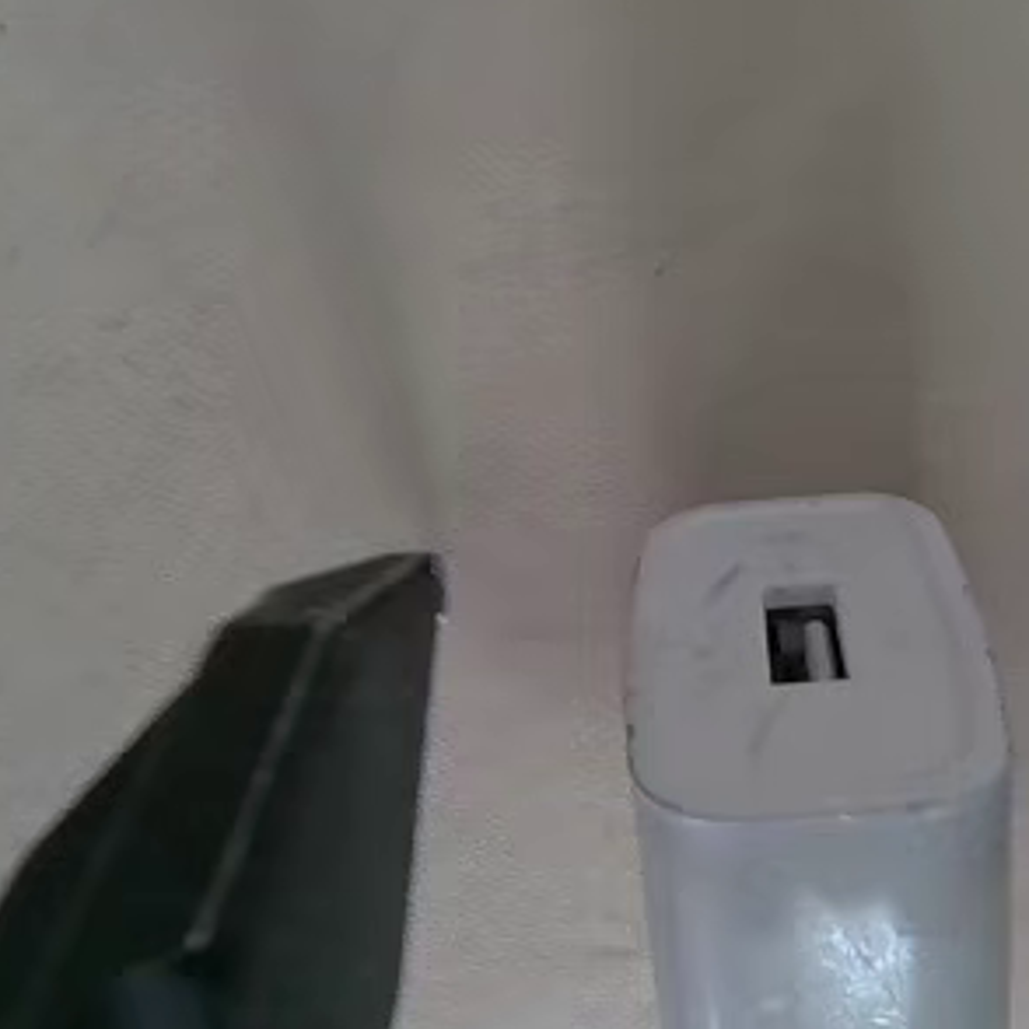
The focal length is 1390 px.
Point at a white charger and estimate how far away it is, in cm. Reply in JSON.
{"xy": [817, 743], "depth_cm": 8.5}
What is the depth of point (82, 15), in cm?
9.8
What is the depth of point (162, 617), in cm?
11.6
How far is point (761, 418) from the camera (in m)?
0.111
